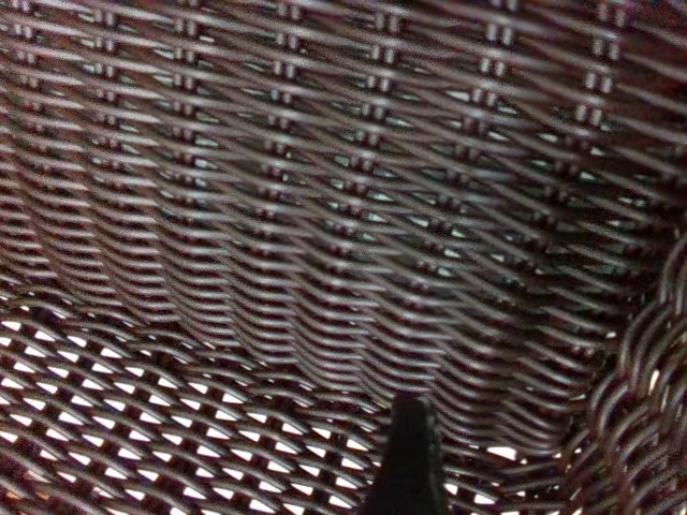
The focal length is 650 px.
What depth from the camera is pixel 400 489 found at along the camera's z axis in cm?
9.3

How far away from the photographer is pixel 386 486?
0.309 feet

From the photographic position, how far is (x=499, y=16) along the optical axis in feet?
0.469

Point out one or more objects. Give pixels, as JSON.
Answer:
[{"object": "dark weave", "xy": [322, 215]}]

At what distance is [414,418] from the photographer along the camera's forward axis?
117 millimetres
